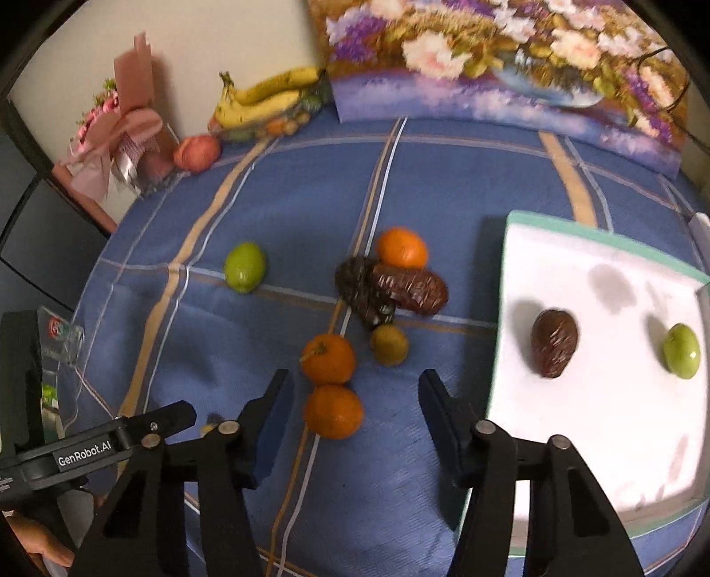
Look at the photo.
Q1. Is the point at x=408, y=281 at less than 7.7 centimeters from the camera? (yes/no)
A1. No

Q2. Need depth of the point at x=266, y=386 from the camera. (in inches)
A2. 7.4 inches

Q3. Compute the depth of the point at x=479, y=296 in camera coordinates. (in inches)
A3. 7.0 inches

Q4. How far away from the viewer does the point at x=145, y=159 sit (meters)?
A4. 0.346 meters

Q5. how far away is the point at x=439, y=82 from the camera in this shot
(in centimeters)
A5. 24.8 centimeters

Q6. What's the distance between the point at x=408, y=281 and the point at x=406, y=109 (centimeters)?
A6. 28.6 centimeters

